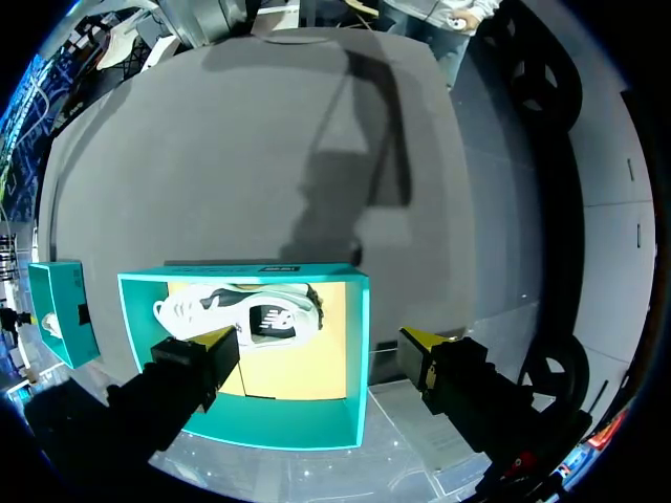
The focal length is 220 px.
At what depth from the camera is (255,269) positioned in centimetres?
31.1

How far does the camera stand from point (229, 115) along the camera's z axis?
362mm

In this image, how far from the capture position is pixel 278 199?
37.5 cm

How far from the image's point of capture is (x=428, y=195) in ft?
1.289

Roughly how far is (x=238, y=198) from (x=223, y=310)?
201mm

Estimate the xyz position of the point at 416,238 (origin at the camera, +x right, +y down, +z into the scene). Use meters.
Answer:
(0.166, -0.023, 0.393)

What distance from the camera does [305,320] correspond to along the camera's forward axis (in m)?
0.296

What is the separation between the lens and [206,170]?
364 millimetres

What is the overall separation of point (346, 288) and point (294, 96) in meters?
0.390

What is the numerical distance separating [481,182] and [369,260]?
49.9 cm

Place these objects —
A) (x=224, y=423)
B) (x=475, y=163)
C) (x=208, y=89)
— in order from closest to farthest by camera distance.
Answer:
(x=224, y=423), (x=208, y=89), (x=475, y=163)

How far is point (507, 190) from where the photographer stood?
56.3 centimetres

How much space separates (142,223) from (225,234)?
8.88 inches

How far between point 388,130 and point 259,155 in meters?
0.255

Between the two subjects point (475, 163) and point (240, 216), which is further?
point (475, 163)

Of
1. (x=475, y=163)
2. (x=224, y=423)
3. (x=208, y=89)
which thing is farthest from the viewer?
(x=475, y=163)

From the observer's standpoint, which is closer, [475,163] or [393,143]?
[393,143]

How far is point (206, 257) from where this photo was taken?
1.214 ft

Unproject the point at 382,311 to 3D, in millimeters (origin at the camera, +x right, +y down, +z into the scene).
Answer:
(100, 113, 394)

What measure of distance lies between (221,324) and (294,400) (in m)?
0.239

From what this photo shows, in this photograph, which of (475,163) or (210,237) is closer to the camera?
(210,237)

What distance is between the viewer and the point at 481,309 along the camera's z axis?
55.2 cm

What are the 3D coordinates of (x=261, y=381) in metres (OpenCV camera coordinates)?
(-0.134, 0.264, 0.376)
